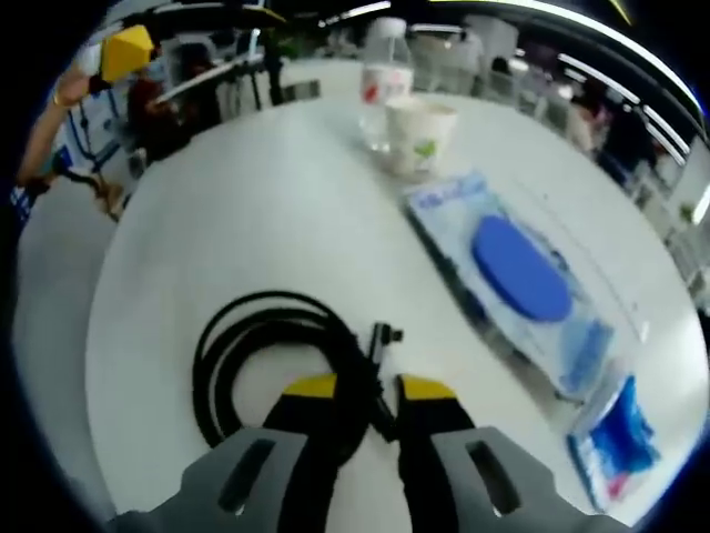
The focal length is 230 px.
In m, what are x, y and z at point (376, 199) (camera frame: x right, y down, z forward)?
(0.011, -0.066, 0.212)

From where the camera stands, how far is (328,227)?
18.9cm

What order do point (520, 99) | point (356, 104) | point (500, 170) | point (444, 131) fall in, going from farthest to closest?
point (520, 99) > point (356, 104) > point (500, 170) > point (444, 131)

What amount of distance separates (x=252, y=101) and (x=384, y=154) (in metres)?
1.636

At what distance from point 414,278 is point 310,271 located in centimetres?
7.3

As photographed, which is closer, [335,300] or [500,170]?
[335,300]

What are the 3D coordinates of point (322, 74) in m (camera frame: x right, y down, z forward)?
(-0.327, -1.502, 1.326)

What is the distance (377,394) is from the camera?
3.86 inches

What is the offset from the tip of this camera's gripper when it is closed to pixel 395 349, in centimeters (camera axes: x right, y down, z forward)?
(0.7, -1.0, 0.4)

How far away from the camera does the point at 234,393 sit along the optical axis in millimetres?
110

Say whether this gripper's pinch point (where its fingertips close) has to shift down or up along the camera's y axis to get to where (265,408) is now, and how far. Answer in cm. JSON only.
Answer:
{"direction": "down", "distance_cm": 2.2}

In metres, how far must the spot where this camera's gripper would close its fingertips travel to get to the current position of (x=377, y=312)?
0.034

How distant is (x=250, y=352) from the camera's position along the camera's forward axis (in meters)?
0.123

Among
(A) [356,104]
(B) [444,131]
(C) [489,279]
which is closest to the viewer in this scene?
(C) [489,279]

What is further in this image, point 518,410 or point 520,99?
point 520,99

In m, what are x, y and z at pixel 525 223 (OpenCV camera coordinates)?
(0.165, -0.048, 0.199)

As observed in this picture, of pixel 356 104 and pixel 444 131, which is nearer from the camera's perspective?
pixel 444 131

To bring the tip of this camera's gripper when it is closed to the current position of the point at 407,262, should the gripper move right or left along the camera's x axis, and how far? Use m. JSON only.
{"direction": "right", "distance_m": 0.020}

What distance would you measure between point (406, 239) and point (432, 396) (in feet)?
0.412

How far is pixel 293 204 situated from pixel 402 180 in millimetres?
113

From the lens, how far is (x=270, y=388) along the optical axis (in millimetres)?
115

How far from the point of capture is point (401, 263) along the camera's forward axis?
0.168 m

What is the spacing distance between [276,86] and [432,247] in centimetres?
71.9

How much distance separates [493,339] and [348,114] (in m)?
0.426

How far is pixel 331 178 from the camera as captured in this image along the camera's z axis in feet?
0.761

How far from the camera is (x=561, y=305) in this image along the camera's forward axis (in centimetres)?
13.3

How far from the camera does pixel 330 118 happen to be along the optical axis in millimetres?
359
